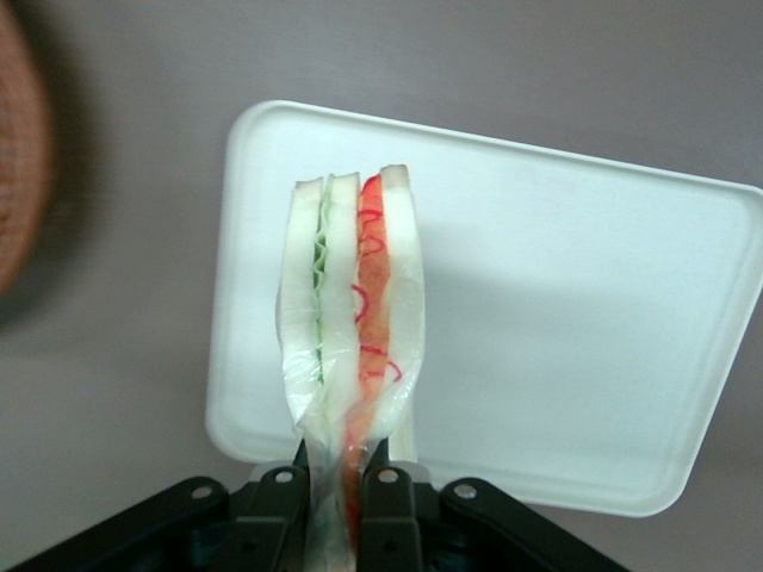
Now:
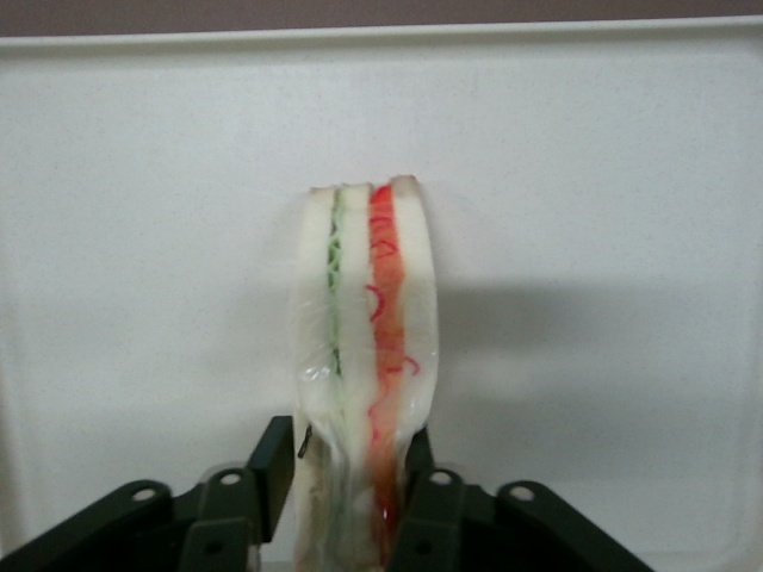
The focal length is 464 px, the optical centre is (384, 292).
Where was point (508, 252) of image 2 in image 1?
[567, 287]
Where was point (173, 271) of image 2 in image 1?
hidden
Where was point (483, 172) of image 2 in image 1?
[564, 237]
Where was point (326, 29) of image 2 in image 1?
[492, 132]
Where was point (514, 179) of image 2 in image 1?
[582, 245]
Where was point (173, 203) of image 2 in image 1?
hidden
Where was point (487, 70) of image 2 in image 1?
[582, 177]
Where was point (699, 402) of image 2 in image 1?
[658, 399]
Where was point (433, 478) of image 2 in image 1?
on the gripper
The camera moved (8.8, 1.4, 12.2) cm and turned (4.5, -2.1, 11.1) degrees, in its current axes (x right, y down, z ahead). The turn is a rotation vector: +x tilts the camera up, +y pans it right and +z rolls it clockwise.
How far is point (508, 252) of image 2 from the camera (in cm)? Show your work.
Same point in image 1: (567, 287)
Lens distortion: small
Without the rotation = (567, 287) rotated by (-4.5, 2.1, -11.1) degrees = (586, 286)
Shift in x = 586 − 508 = 78 px
Pixels from centre = 586 − 384 = 202 px
Depth = (focal length × move right − pixels from centre × move ahead) ÷ shift = (464 × 8.8 − 202 × 12.2) ÷ 78 = (4083.2 − 2464.4) ÷ 78 = 1618.8 ÷ 78 = 20.8 cm
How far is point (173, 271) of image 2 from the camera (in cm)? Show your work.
Same point in image 1: hidden, so can't triangulate
Estimated depth ≈ 20.9 cm
